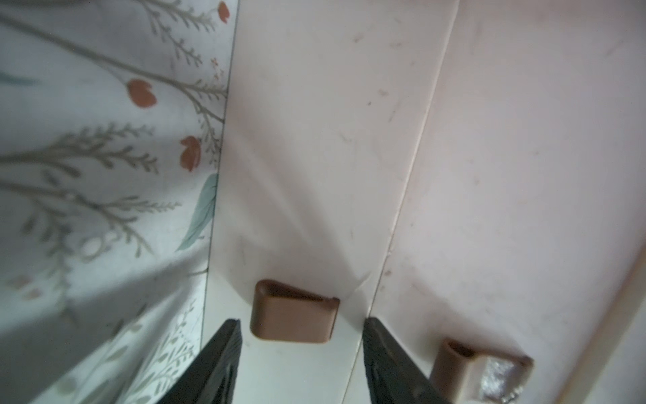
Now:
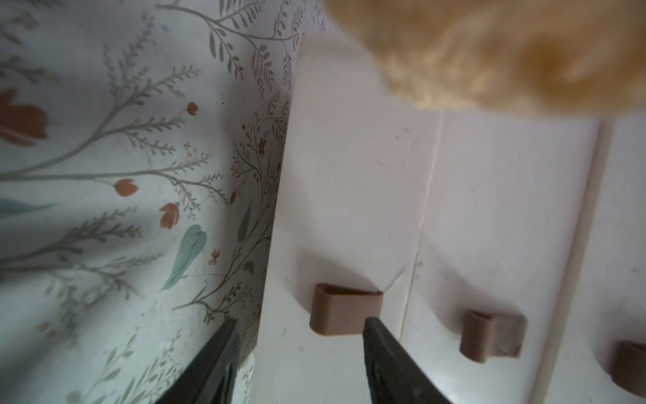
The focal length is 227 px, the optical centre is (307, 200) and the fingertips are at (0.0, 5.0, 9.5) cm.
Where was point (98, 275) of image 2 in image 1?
[101, 216]
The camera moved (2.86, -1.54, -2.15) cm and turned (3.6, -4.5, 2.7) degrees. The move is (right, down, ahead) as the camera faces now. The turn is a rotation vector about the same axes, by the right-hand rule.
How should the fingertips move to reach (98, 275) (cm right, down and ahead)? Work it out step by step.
Same point in image 1: (101, 216)
Lens distortion: small, but non-square pixels can throw off triangulation
Depth by eye ≈ 7.9 cm
Right of the camera = (x − centre x) × depth ÷ focal length = (98 − 307) × 7.9 ÷ 227 = -7.3 cm
Down from the camera = (y − centre y) × depth ÷ focal length = (275 − 200) × 7.9 ÷ 227 = 2.6 cm
From the fingertips = (right, down, depth) − fingertips = (-7.3, 2.6, 7.9) − (0.0, 5.0, 9.5) = (-7.3, -2.4, -1.6) cm
Between the fingers? no
